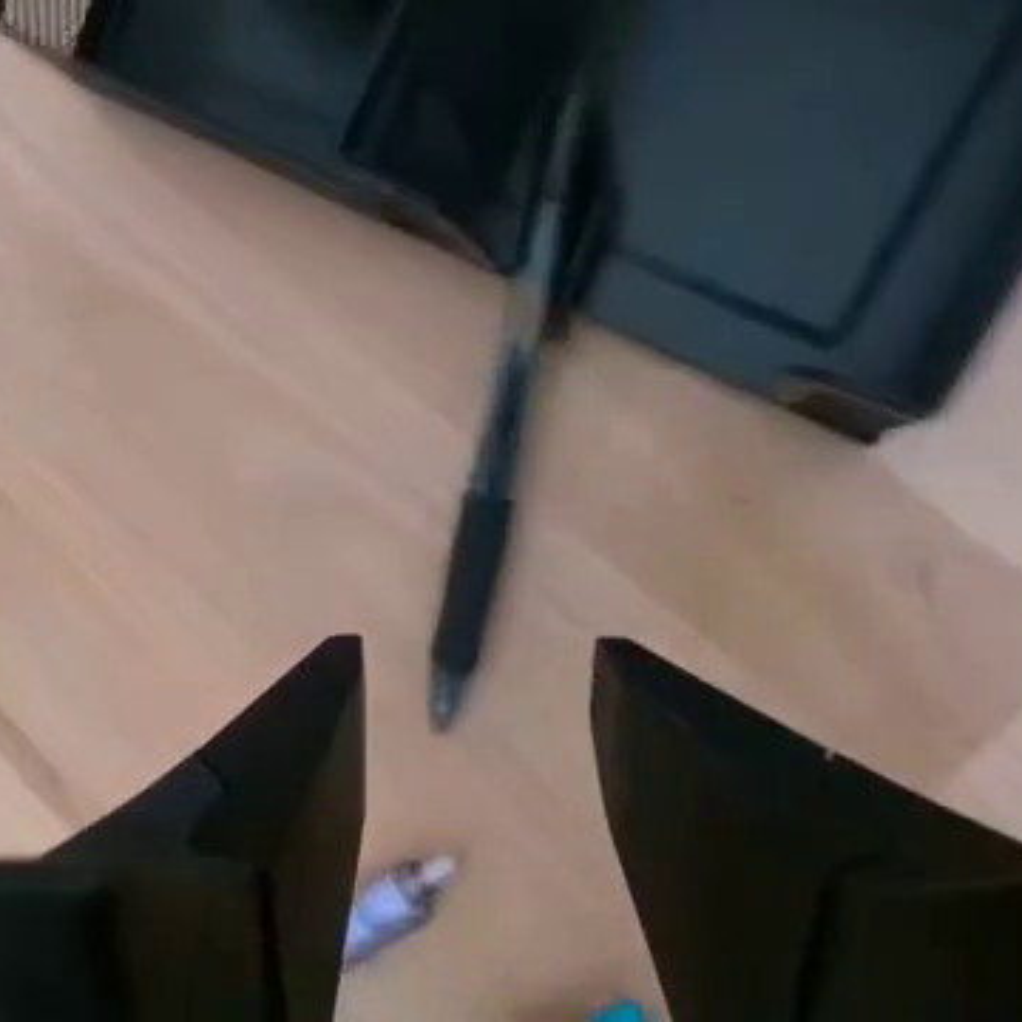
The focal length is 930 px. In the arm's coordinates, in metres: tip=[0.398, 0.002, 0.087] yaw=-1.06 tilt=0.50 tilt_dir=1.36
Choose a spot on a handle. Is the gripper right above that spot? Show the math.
Handle: at (484, 526)
Where the gripper would land: (602, 593)
Offset right in the image ≈ -0.024 m
Offset up in the image ≈ 0.014 m
Image right, in the arm's axes = (cos(yaw), sin(yaw)) = (cos(-1.06), sin(-1.06)) = (0.489, -0.872)
Image up, in the arm's axes = (-sin(yaw), cos(yaw)) = (0.872, 0.489)
Move = offset right × image right + offset up × image up = -0.024 × (0.489, -0.872) + 0.014 × (0.872, 0.489) = (0.000, 0.028) m
New position = tip + move = (0.398, 0.002) + (0.000, 0.028) = (0.398, 0.030) m
Length of the move = √(0.000² + 0.028²) = 0.028 m
Lined up (within 0.02 m)? 0.028 ≥ 0.02, so no
